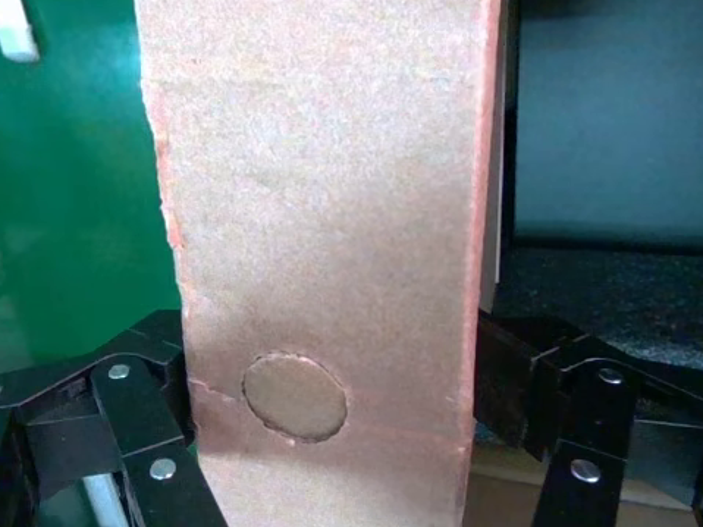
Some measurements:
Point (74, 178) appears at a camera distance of 114.6 cm.
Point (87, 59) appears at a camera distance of 100.9 cm.
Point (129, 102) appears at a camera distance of 103.2 cm.
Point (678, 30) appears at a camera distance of 37.5 cm.
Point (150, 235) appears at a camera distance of 117.4 cm.
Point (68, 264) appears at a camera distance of 127.3 cm.
